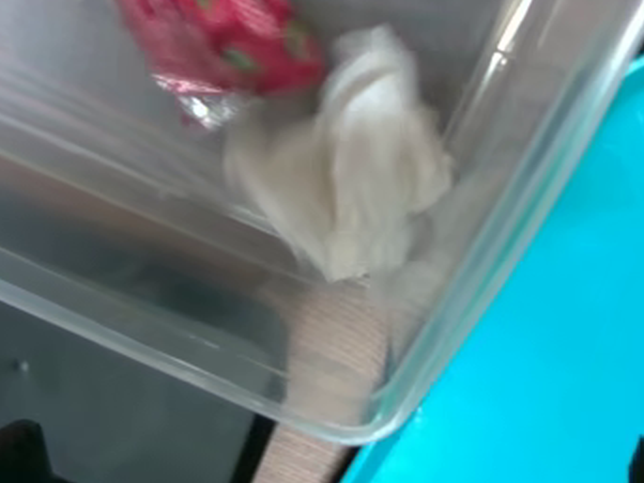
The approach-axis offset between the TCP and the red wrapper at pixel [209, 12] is 16.1 centimeters.
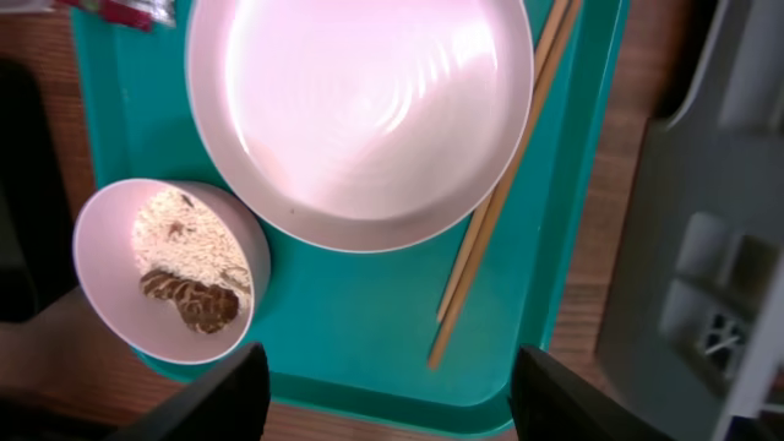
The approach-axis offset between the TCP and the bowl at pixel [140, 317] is 14.1 centimeters.
